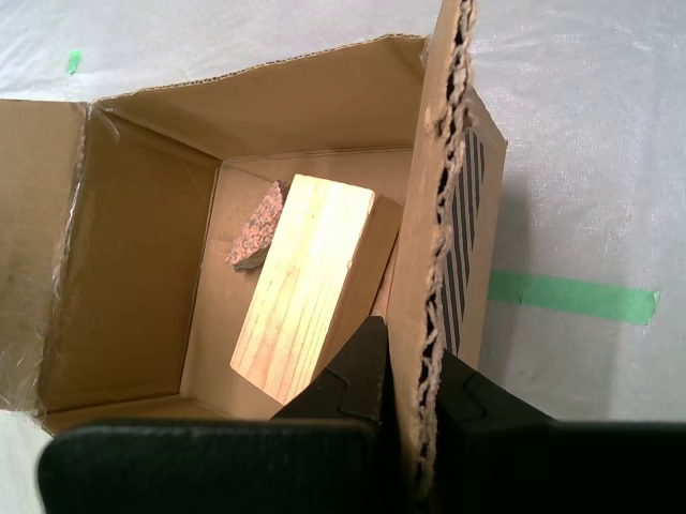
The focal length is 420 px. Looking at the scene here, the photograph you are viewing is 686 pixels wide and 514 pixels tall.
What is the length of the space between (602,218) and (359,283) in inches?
5.46

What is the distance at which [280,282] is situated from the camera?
258 mm

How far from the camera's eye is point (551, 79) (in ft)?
0.796

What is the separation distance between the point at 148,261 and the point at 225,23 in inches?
8.75

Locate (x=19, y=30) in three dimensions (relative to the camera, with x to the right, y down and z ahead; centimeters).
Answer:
(-40.7, -28.4, 51.2)

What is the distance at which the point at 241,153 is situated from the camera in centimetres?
32.0

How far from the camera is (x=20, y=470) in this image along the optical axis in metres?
0.435

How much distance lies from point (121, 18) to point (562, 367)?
51.4 centimetres

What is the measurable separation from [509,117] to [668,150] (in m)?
0.084

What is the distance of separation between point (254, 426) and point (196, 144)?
1.036 ft

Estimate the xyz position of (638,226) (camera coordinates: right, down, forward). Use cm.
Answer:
(15.4, -1.7, 21.7)

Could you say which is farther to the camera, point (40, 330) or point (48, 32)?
point (48, 32)

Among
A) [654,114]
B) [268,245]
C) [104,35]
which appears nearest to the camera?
[654,114]

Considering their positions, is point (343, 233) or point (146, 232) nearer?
point (343, 233)

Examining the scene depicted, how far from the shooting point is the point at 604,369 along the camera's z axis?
0.216 metres

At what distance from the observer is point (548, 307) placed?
23.1cm

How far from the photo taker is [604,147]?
227 mm

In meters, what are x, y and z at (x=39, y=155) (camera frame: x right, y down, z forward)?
(-0.184, -0.062, 0.244)

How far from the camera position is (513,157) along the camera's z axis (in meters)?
0.246

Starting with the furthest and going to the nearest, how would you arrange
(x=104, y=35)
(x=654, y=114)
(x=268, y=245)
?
(x=104, y=35)
(x=268, y=245)
(x=654, y=114)

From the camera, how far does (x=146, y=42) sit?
40.8 centimetres

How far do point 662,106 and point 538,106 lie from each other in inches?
2.41

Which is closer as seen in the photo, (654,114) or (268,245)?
(654,114)
